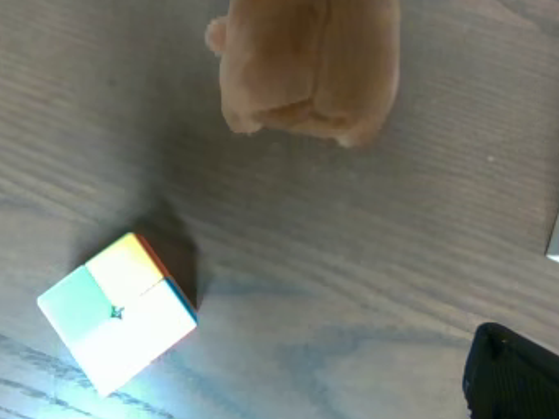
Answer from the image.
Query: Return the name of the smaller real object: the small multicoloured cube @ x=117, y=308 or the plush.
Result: The small multicoloured cube
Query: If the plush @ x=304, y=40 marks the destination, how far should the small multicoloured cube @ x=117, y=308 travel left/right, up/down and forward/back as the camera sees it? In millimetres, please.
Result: Right 78 mm, up 112 mm and forward 0 mm
